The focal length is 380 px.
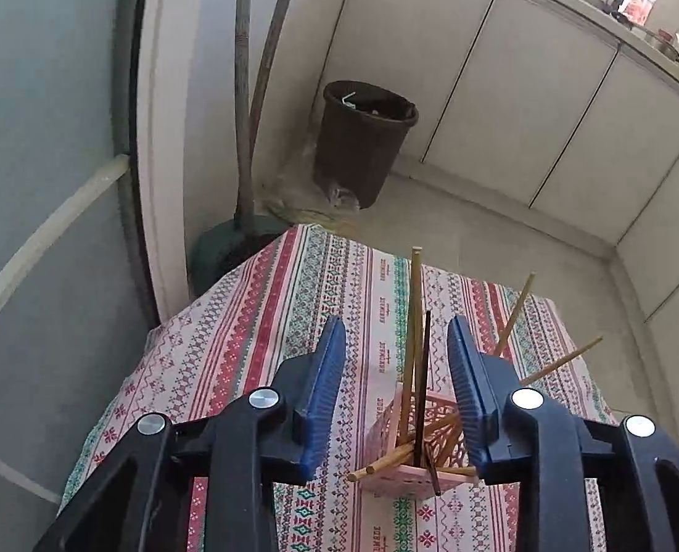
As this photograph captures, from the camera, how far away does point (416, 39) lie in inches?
35.95

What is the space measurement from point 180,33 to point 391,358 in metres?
0.394

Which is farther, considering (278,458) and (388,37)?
(388,37)

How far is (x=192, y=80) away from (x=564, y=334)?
0.681m

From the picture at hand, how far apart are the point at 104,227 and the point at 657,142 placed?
4.569ft

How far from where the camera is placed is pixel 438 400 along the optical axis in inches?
12.01

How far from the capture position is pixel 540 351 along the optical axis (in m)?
0.486

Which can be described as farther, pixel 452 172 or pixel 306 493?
pixel 452 172

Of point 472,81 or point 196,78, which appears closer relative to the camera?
point 196,78

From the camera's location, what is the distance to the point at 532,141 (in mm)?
1011

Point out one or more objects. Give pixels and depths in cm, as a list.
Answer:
- brown bin (364,140): 89.0 cm
- pink lattice holder (422,455): 27.2 cm
- striped tablecloth (302,325): 44.2 cm

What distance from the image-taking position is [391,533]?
0.297 meters

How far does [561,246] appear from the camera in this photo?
3.962 ft

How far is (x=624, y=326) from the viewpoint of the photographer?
0.987m

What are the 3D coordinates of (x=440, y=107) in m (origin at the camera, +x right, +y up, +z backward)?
(0.293, 0.504, -1.033)

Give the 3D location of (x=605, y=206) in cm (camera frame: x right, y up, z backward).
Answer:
(91.0, 22.3, -106.1)

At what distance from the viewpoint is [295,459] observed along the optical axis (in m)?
0.074

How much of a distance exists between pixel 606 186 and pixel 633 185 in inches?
4.21
